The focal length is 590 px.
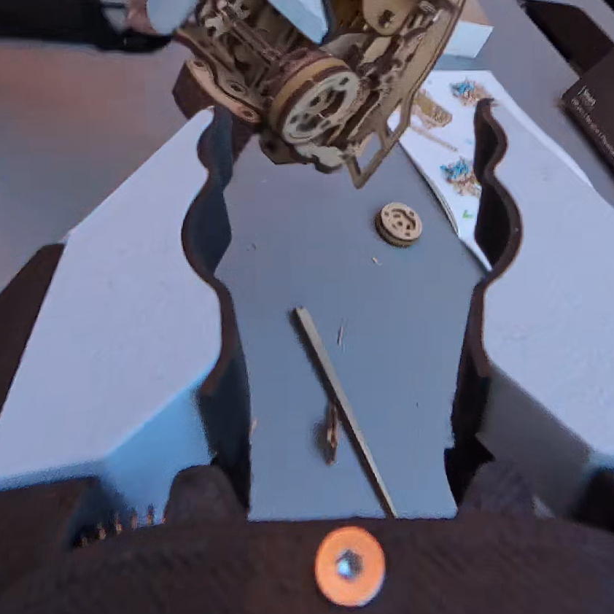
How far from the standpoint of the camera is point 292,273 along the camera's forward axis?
30.4 cm

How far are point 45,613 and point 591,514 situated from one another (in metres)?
0.053

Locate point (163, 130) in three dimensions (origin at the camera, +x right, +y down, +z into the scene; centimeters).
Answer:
(-8.0, -10.1, 32.6)

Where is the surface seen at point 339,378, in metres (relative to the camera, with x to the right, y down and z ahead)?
(0.016, 0.028, 0.284)

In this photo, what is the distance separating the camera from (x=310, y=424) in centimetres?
27.0

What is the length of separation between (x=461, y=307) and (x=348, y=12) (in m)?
0.205

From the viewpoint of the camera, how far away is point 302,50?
0.479 feet

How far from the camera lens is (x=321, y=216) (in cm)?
32.9

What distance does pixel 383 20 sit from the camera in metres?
0.149

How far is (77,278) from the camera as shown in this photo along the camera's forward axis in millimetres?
90

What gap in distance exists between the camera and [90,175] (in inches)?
11.69

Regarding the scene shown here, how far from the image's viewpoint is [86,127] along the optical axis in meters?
0.312

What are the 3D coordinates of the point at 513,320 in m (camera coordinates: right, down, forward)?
(0.028, 0.001, 0.078)

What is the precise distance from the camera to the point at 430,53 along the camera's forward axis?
0.548 feet
